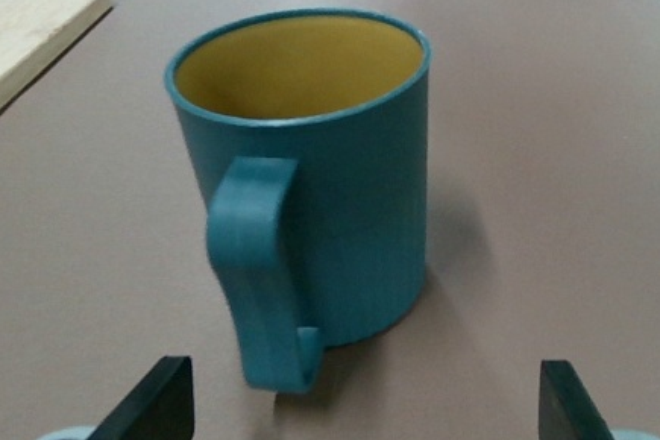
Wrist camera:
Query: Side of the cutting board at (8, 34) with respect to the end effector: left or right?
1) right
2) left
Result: 2
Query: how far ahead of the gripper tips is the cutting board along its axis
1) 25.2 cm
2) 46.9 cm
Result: 1
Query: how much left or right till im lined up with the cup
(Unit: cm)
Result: 1.4 cm to the left
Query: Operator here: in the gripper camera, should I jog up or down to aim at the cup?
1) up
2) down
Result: 1
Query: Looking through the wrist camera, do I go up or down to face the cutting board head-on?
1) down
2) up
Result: 2
